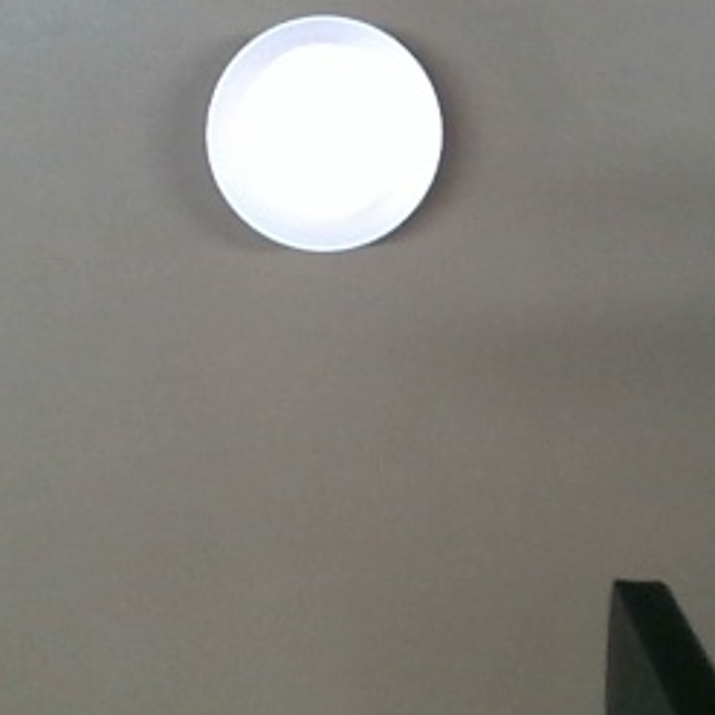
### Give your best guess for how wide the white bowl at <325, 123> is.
About 12.2 centimetres

